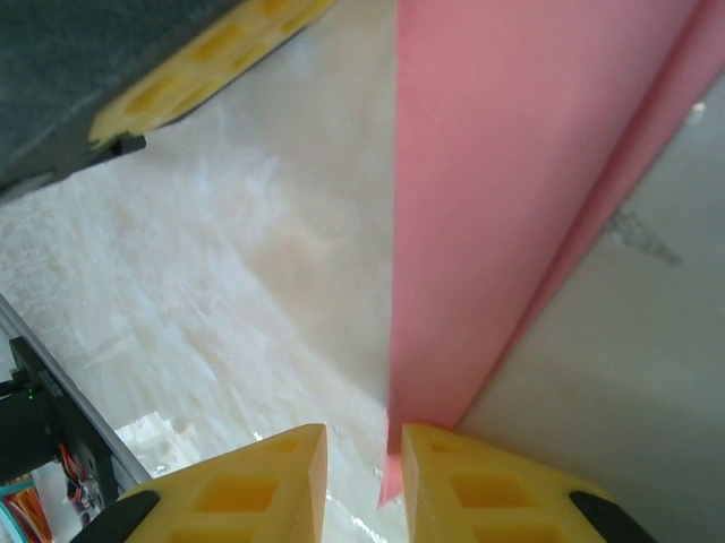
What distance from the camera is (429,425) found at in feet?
0.289

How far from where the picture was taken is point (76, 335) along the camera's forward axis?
0.269 metres

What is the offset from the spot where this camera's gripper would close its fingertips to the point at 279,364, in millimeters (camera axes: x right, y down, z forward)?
(-24, -10, 33)

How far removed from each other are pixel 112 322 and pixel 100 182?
2.84 inches

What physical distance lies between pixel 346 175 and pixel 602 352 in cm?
5.5

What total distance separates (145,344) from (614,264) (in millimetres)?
188

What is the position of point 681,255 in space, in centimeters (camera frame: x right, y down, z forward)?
(4.0, -0.3, 5.5)

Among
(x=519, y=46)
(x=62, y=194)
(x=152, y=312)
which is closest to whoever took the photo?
(x=519, y=46)

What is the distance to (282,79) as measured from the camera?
9.5 cm

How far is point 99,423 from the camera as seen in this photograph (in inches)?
11.65

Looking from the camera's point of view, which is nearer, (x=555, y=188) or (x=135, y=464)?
(x=555, y=188)

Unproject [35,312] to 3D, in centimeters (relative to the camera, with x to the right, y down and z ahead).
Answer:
(-24.9, 2.8, 33.5)

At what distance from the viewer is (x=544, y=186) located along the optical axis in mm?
64

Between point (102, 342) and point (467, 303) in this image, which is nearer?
point (467, 303)

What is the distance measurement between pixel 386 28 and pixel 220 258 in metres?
0.082

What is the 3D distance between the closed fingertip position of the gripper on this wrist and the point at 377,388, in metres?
0.012

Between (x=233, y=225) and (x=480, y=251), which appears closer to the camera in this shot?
(x=480, y=251)

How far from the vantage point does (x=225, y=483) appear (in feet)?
0.228

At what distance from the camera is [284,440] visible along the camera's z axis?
0.266 feet

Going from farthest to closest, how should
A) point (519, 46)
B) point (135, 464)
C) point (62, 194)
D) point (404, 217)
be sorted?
point (135, 464)
point (62, 194)
point (404, 217)
point (519, 46)

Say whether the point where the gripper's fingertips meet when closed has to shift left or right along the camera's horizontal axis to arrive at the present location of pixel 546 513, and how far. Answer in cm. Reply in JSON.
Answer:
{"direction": "right", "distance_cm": 2.4}

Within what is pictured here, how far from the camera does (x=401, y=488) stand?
10.3 cm

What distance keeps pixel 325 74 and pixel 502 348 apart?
0.201 ft

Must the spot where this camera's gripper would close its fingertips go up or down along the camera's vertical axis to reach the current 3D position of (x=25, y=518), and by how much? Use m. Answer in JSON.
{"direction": "down", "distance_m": 0.336}

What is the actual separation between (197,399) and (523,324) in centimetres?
14.0

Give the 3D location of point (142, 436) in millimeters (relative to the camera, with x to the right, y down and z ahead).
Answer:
(-116, 84, 233)

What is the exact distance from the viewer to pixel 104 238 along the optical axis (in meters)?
0.192
